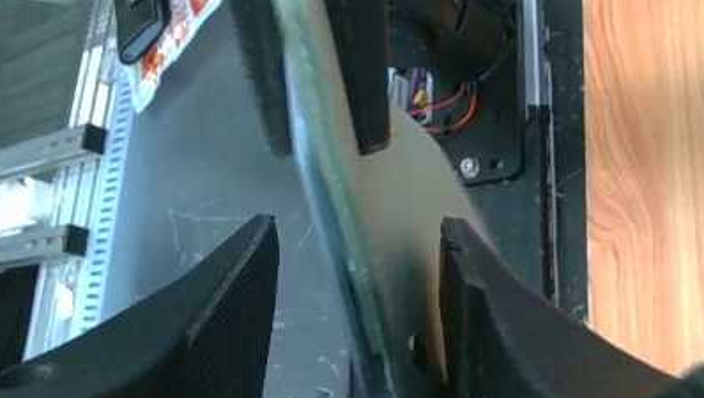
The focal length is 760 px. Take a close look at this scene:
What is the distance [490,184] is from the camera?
50.8 centimetres

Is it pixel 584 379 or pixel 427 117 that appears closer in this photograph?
pixel 584 379

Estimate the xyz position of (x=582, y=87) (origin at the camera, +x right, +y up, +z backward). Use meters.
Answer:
(0.154, 0.074, -0.494)

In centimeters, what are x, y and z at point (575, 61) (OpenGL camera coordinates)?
(15.3, 9.4, -50.4)

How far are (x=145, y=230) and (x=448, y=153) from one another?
0.35m

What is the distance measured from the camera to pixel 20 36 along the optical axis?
10.088 ft

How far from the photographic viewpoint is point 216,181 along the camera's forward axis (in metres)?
0.69

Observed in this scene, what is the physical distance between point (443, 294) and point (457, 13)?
0.32 meters

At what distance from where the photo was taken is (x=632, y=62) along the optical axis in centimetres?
46.2

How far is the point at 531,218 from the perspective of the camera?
48.3 cm

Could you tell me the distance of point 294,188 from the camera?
0.62 m

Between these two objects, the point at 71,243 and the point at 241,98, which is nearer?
the point at 241,98

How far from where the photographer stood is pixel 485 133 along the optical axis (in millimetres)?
510

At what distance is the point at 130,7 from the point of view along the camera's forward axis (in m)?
0.83

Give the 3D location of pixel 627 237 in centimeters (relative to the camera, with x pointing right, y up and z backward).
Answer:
(16.1, -2.3, -44.0)

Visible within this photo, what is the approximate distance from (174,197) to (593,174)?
411mm

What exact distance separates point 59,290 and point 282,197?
32.1 cm

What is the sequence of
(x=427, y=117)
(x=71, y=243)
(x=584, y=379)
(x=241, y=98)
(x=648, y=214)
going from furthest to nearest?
(x=71, y=243), (x=241, y=98), (x=427, y=117), (x=648, y=214), (x=584, y=379)

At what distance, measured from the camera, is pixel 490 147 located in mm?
505

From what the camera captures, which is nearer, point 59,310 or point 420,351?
point 420,351

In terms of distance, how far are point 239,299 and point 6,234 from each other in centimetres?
85.7

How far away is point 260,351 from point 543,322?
0.175 feet

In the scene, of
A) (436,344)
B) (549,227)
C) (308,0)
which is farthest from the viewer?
(549,227)
